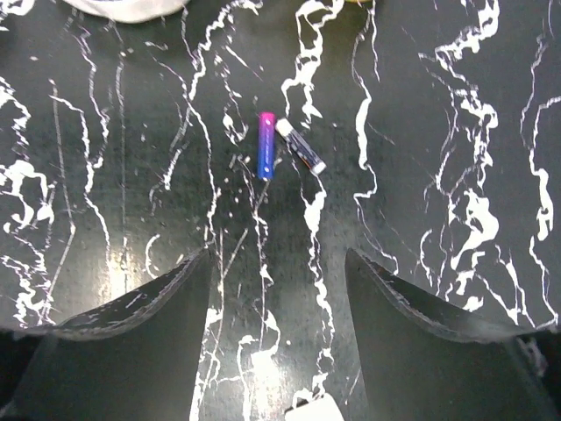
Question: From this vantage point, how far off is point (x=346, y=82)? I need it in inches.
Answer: about 9.4in

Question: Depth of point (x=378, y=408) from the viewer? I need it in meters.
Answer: about 0.101m

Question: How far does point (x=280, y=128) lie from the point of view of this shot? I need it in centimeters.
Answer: about 22.8cm

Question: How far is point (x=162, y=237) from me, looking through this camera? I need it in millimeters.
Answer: about 226mm

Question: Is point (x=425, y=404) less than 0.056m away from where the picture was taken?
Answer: no

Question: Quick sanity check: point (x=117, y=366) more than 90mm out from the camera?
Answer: no

